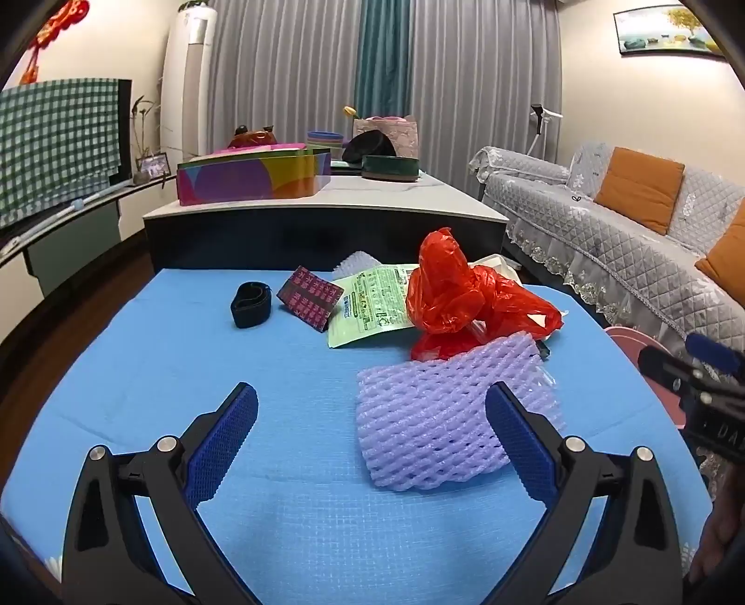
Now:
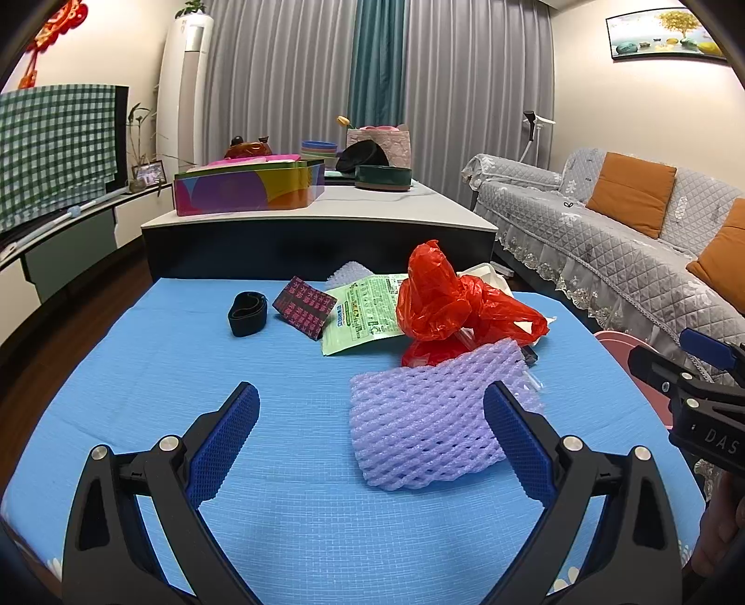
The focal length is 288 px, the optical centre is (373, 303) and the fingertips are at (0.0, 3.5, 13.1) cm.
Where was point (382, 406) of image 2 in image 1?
[391, 403]
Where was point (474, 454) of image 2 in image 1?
[487, 454]
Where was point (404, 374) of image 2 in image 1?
[414, 368]
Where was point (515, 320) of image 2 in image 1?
[529, 313]
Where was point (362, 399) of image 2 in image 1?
[369, 394]
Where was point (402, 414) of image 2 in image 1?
[412, 411]
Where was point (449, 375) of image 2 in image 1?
[461, 370]
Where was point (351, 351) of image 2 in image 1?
[358, 343]
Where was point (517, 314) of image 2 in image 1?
[531, 306]
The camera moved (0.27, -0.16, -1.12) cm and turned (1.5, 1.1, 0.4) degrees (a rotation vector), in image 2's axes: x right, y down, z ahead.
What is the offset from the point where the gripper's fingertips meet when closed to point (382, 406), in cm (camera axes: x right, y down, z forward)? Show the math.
In image 1: (391, 403)
Lens distortion: small
Without the rotation = (391, 403) rotated by (-1.5, -1.1, -0.4) degrees = (386, 411)
Parallax in y = 411 − 406 = 5 px, too small to triangulate
Depth ≈ 17.8 cm
Right of the camera ≈ 0.6 cm
Down from the camera ≈ 6.7 cm
Offset = (right, down, depth) − fingertips = (0.6, 6.7, 17.8) − (0.0, 3.5, 13.1) = (0.6, 3.2, 4.7) cm
Is that point where the fingertips would close? no
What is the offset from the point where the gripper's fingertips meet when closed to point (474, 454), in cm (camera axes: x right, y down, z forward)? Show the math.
In image 1: (487, 454)
Lens distortion: too large to triangulate
Depth ≈ 15.7 cm
Right of the camera ≈ 6.5 cm
Down from the camera ≈ 9.7 cm
Offset = (right, down, depth) − fingertips = (6.5, 9.7, 15.7) − (0.0, 3.5, 13.1) = (6.5, 6.2, 2.6) cm
Is that point where the fingertips would close? no
